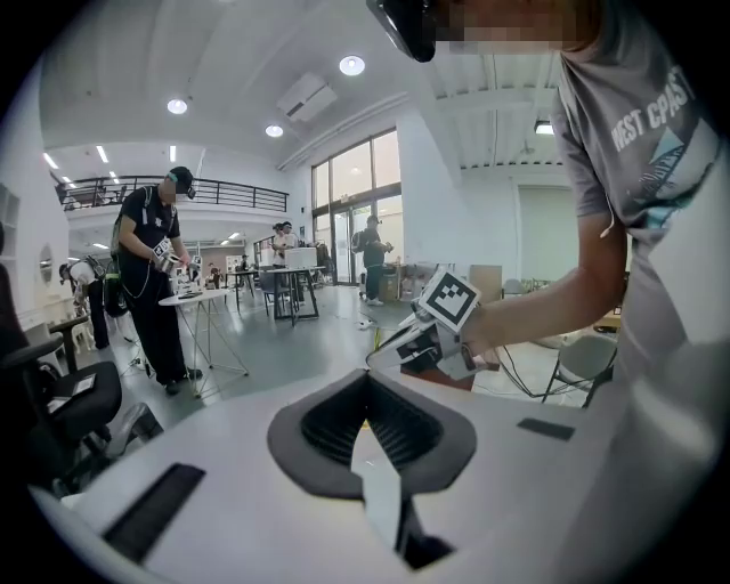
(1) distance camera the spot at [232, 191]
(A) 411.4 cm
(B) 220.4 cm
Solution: A
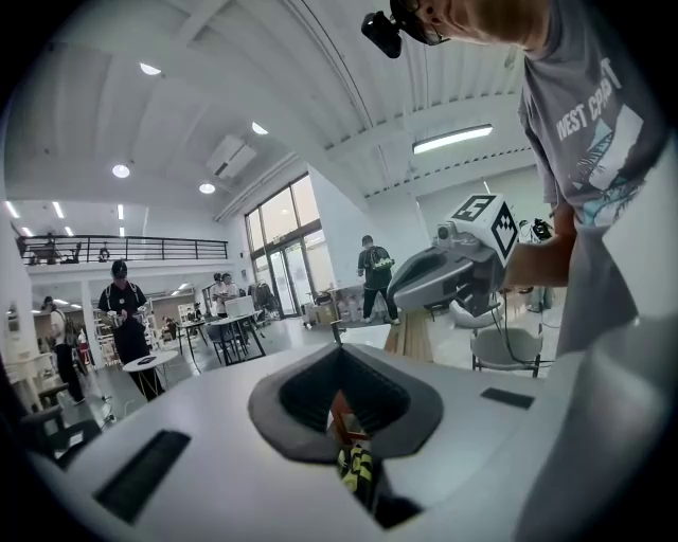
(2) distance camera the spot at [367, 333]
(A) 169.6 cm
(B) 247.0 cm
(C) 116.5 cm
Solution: C
